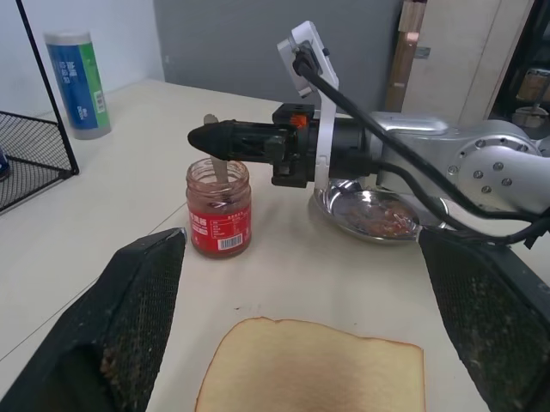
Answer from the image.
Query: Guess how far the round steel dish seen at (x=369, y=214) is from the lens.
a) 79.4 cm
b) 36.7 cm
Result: b
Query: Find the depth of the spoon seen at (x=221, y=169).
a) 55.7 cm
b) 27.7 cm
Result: b
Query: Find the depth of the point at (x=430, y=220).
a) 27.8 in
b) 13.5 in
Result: b
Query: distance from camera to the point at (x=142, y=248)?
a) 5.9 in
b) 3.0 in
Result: b
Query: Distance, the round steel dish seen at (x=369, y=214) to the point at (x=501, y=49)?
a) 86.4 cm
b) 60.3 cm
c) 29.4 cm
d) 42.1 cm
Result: b
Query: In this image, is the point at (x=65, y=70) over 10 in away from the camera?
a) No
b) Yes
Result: b
